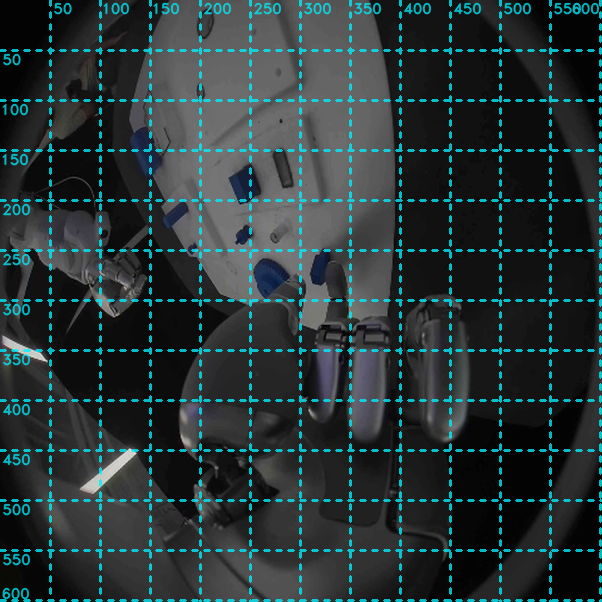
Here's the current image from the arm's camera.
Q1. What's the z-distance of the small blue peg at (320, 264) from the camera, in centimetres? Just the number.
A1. 14.7

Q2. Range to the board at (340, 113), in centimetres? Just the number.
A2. 7.8

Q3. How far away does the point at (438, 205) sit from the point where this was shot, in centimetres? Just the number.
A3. 8.5

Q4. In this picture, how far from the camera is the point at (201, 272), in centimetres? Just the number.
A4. 42.2

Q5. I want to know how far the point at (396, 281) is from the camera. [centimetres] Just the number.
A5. 14.4

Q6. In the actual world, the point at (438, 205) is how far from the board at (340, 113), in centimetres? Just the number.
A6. 7.8

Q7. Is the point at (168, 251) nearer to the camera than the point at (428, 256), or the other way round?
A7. point at (428, 256)

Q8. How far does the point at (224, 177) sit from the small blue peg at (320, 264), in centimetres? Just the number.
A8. 12.1

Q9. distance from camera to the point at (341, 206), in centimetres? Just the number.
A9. 12.0

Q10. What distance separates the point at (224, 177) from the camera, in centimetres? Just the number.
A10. 14.5

